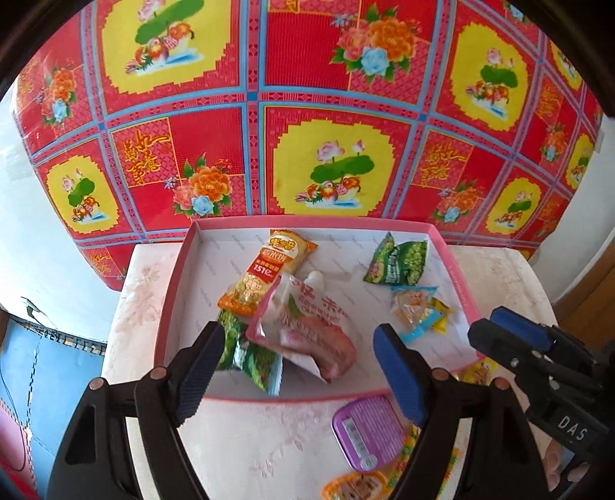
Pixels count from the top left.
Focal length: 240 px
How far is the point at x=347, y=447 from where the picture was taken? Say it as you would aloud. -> one hundred twenty-three millimetres
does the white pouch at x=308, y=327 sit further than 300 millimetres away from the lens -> no
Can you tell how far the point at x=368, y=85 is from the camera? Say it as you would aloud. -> one hundred forty-two millimetres
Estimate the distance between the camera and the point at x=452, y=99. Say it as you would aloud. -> one hundred forty millimetres
